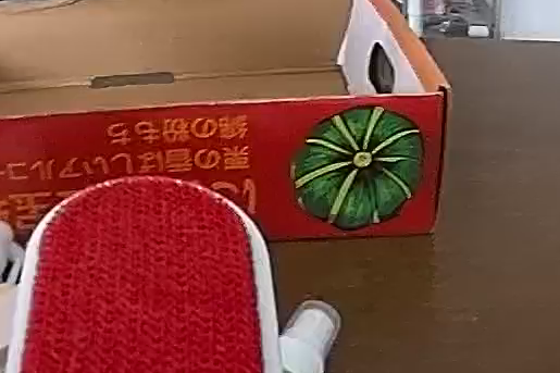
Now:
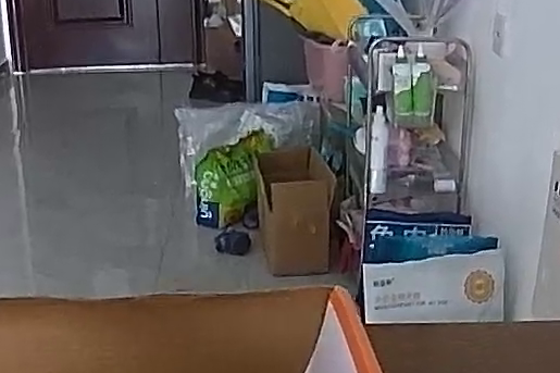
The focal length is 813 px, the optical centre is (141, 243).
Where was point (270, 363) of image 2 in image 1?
[314, 39]
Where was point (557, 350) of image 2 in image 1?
[547, 55]
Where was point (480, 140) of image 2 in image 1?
out of view
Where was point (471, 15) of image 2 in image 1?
out of view
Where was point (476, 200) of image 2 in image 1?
hidden
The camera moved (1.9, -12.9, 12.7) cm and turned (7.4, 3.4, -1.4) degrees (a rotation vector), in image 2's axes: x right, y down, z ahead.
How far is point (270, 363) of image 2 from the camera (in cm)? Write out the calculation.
In image 1: (314, 39)
Lens distortion: too large to triangulate
Estimated depth: about 42.3 cm
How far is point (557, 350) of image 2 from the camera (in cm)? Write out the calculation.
In image 1: (547, 55)
Lens distortion: too large to triangulate
Estimated depth: about 45.4 cm
